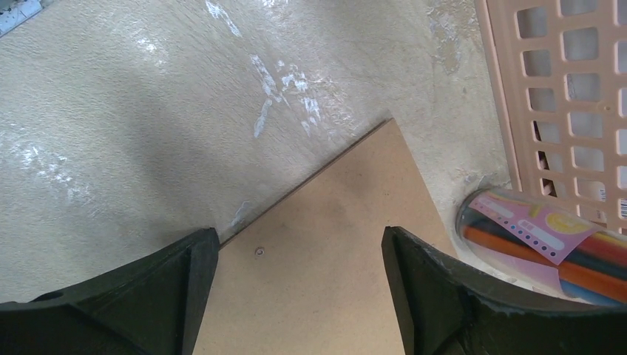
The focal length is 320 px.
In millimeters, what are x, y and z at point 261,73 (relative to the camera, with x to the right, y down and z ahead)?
(-25, -47, 139)

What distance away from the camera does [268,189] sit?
154 millimetres

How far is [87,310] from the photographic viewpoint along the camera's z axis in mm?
64

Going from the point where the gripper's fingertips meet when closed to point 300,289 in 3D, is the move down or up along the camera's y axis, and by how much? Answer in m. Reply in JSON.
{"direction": "down", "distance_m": 0.036}

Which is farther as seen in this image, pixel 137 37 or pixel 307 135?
pixel 307 135

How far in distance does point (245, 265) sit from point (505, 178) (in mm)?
180

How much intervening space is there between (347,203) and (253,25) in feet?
0.32

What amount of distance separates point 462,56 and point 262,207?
0.14m

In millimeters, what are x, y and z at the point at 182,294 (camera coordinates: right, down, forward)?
(-47, 39, 109)

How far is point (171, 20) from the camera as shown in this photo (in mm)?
121

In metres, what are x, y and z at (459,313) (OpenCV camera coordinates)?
(0.035, 0.033, 0.077)

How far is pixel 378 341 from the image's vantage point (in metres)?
0.21

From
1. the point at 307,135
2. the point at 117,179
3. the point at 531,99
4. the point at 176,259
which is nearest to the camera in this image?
the point at 176,259

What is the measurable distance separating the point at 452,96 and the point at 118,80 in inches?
6.49

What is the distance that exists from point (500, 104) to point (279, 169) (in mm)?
141

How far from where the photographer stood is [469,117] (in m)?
0.19

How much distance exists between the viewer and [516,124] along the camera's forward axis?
193mm

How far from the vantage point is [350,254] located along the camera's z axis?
18.4 centimetres

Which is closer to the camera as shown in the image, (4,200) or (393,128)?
(4,200)

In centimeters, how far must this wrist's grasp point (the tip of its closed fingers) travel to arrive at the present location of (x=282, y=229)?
1.8

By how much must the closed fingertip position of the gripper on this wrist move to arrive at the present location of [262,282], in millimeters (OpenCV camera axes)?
(-21, 28, 19)

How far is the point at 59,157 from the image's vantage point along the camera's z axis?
0.12 metres

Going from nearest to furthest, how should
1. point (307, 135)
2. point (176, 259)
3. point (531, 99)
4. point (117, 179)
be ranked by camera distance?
point (176, 259), point (117, 179), point (307, 135), point (531, 99)

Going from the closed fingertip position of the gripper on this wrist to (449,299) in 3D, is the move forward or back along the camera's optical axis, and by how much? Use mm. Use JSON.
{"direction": "back", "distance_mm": 64}

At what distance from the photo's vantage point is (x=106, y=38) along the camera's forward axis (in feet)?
0.38

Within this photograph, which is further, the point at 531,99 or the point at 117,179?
the point at 531,99

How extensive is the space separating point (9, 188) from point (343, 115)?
13.8 centimetres
